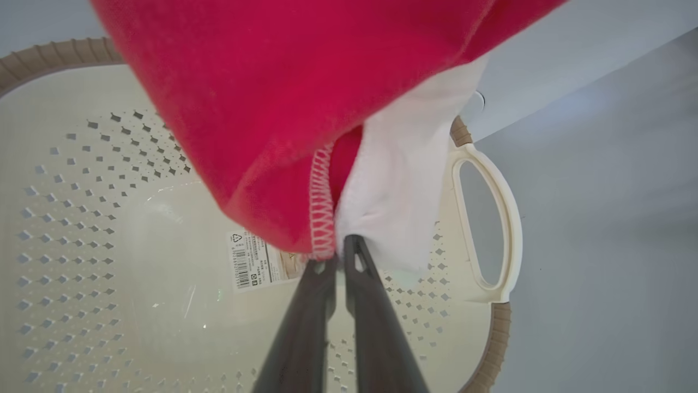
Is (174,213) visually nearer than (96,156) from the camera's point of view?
No

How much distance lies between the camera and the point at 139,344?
202 millimetres

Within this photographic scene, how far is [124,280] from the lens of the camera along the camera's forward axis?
20.7 cm

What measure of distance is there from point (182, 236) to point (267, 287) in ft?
0.286

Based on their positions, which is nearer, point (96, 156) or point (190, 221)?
point (96, 156)

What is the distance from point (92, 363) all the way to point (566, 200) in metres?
0.586

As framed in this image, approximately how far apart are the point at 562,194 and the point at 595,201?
0.091 meters

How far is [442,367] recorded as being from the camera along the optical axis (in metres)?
0.172

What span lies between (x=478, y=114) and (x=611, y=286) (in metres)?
0.399

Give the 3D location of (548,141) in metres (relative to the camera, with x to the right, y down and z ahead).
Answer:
(0.338, -0.081, 0.440)

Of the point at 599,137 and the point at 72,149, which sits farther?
the point at 599,137

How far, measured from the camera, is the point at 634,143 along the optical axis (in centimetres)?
55.0

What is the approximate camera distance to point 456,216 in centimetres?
19.6

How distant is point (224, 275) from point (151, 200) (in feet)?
0.294

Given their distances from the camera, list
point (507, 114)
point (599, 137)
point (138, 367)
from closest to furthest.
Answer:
point (138, 367), point (507, 114), point (599, 137)

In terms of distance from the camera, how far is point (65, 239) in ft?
0.512

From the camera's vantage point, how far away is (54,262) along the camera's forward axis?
146 millimetres

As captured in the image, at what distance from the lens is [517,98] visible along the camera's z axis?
232 millimetres

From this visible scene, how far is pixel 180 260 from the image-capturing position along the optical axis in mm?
228

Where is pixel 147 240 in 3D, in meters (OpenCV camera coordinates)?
(-0.170, 0.044, 0.222)

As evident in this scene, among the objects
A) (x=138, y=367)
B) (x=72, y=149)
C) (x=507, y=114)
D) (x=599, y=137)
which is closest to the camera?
(x=72, y=149)

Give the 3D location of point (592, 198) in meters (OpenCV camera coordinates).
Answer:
(0.426, 0.016, 0.448)

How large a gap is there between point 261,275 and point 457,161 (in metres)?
0.193
